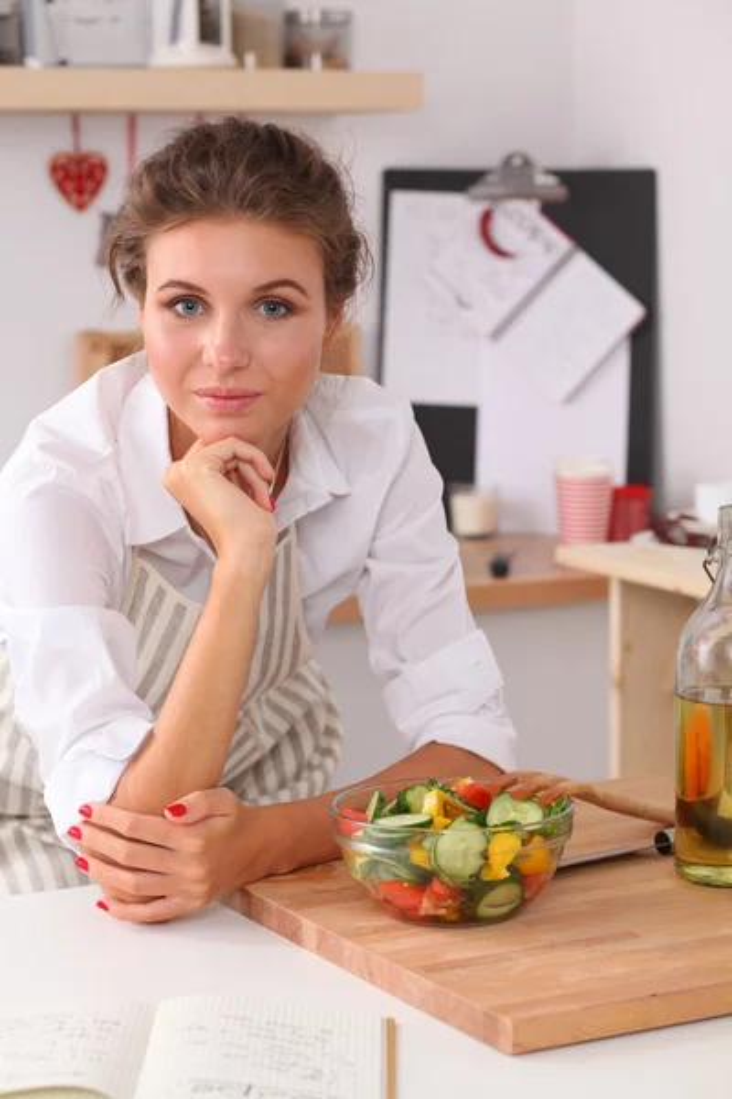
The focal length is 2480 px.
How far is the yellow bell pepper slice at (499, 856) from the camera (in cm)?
182.5
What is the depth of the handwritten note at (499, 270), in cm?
389.3
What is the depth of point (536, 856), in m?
1.86
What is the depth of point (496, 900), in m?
1.85
